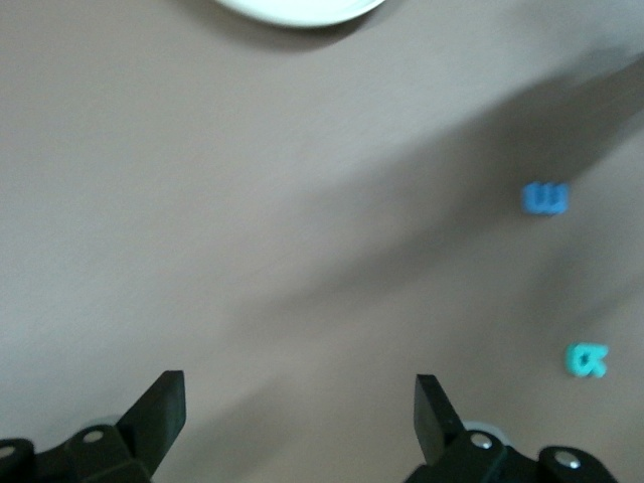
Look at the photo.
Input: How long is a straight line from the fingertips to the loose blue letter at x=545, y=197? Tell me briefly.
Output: I'd put it at 10.5 inches.
